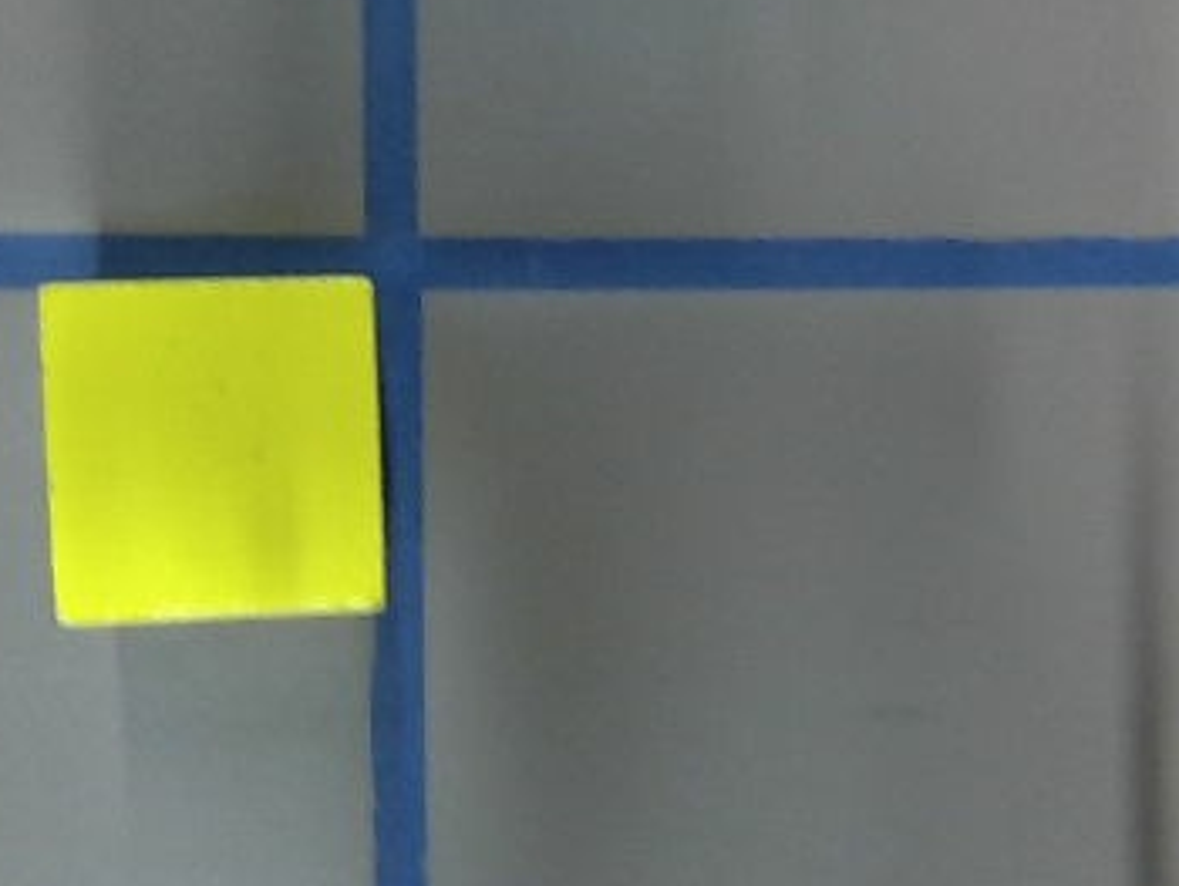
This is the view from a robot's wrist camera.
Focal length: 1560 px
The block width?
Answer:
1.9 in
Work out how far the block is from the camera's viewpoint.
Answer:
9.2 in
